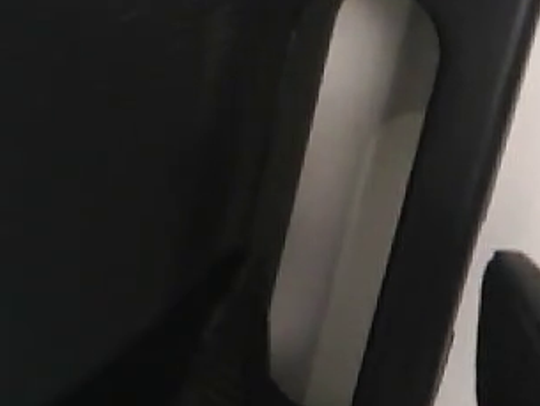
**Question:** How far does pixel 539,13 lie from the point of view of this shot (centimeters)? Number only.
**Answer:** 13.7

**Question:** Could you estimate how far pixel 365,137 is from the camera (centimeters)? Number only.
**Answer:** 18.7

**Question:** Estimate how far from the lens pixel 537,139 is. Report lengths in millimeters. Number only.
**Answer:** 177

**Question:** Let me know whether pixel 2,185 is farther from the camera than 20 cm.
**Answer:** No.

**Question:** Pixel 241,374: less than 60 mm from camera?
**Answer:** No.

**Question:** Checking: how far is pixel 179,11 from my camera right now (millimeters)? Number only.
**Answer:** 136

